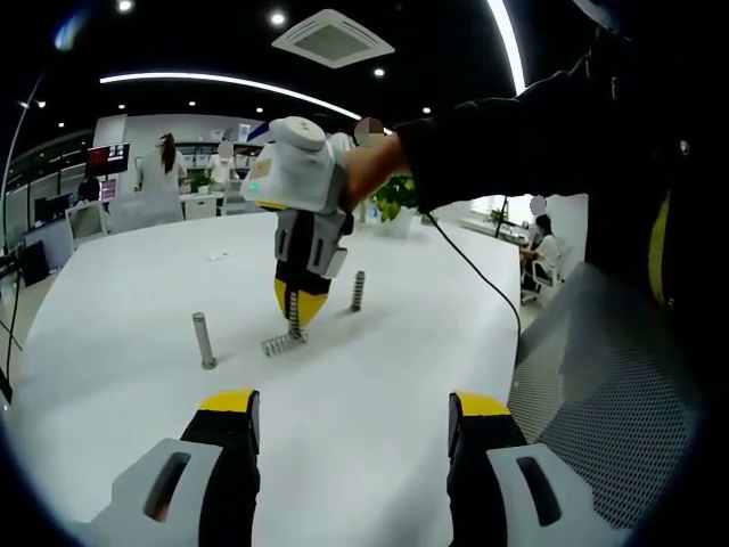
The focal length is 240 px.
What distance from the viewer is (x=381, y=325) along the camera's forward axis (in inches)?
12.76

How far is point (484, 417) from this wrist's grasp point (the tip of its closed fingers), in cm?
6.1

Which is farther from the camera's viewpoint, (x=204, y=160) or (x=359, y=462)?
(x=204, y=160)

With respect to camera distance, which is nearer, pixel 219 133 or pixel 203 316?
pixel 203 316

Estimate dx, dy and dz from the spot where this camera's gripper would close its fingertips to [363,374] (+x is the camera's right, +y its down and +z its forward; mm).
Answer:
(1, 33, 117)

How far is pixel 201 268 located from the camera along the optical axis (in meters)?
0.411

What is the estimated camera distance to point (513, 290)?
1.820 feet

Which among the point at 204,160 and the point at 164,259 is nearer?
the point at 164,259

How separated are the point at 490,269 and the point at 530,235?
2.881 meters

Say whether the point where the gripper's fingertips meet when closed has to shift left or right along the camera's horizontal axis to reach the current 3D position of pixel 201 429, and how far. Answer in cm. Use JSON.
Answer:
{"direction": "left", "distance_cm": 5.3}

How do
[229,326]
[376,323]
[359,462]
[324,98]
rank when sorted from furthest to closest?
[324,98] → [376,323] → [229,326] → [359,462]

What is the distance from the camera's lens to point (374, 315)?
35.0 cm

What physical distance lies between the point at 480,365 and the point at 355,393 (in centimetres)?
16.3

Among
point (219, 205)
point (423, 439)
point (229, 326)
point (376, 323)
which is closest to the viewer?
point (423, 439)

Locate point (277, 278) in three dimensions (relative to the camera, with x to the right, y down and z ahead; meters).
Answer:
(-0.092, -0.005, 0.259)

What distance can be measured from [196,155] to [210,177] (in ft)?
6.750

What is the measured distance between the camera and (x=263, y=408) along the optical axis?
171 mm

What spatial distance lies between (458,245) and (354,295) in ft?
2.724

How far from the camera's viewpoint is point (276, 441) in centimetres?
14.5

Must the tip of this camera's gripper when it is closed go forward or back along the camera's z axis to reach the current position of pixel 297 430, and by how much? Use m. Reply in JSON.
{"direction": "forward", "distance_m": 0.044}

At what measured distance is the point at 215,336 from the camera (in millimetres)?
241

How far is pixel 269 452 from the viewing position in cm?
13.4

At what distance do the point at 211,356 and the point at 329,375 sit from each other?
12.0 cm

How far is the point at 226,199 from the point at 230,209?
13.7 cm

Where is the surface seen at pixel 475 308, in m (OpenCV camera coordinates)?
(0.218, 0.047, 0.416)

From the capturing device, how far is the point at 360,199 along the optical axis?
0.223m

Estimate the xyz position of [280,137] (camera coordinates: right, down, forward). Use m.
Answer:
(-0.055, -0.102, 0.140)
